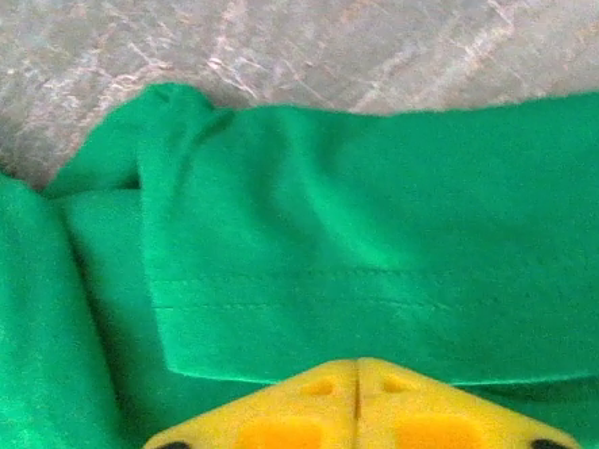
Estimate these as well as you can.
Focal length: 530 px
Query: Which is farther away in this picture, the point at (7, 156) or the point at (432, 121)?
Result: point at (7, 156)
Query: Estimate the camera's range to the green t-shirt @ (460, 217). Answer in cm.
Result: 10.4
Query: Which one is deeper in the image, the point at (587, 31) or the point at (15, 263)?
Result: point at (15, 263)
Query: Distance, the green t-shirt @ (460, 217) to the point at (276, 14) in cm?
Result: 7.4
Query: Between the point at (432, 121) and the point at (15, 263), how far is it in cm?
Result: 10.8
